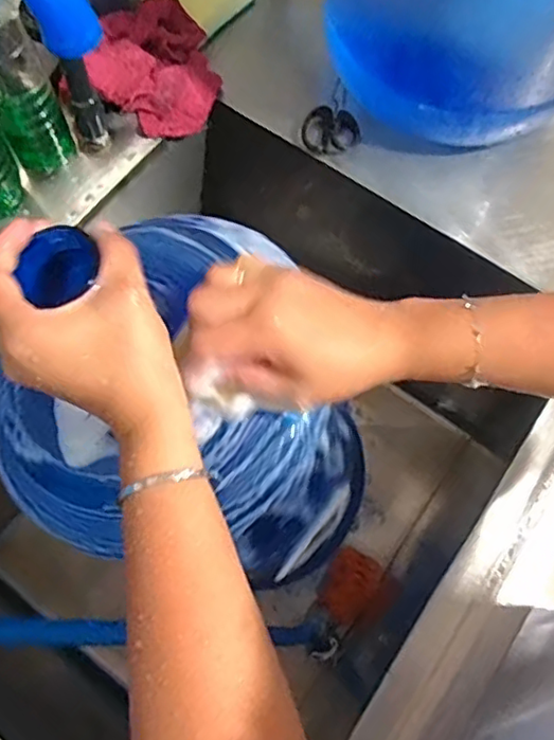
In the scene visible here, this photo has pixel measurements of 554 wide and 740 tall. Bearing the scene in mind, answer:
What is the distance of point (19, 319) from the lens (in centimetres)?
30.9

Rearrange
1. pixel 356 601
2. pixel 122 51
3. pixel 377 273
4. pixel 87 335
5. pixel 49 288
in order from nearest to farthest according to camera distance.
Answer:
pixel 87 335, pixel 49 288, pixel 122 51, pixel 356 601, pixel 377 273

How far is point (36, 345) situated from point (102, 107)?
35.4cm

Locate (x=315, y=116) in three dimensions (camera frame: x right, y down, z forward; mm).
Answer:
(37, -246, 609)

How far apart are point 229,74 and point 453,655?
26.01 inches

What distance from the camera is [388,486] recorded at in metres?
0.834

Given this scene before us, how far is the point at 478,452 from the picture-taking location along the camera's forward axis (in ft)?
2.836

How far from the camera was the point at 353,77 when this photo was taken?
0.591 metres

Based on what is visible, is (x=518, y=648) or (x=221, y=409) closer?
(x=221, y=409)

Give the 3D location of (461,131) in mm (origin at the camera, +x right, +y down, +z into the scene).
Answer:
(163, -211, 557)

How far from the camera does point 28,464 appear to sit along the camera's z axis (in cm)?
41.0

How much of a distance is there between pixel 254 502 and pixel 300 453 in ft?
0.142

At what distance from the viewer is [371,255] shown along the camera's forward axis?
101.1cm

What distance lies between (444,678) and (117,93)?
557 mm

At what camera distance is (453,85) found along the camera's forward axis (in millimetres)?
531

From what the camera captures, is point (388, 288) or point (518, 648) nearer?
point (518, 648)

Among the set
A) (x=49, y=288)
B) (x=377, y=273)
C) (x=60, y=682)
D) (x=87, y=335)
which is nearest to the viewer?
(x=87, y=335)

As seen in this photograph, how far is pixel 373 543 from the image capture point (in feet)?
2.622

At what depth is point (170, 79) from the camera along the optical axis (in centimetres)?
59.9

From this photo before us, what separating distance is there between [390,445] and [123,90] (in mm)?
548

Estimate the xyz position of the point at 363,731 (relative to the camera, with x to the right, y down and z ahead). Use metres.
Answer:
(0.058, 0.242, 0.430)

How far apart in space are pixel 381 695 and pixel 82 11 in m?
0.437

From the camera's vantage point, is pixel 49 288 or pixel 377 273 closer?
pixel 49 288
